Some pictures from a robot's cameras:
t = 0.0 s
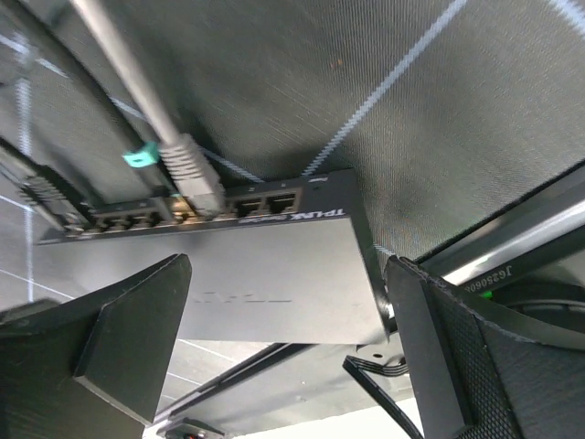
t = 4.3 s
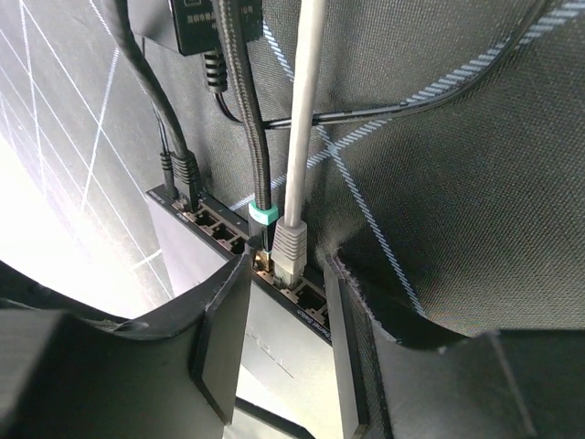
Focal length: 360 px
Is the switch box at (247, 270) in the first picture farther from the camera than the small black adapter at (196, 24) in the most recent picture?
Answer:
yes
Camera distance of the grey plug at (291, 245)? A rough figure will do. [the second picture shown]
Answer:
14 cm
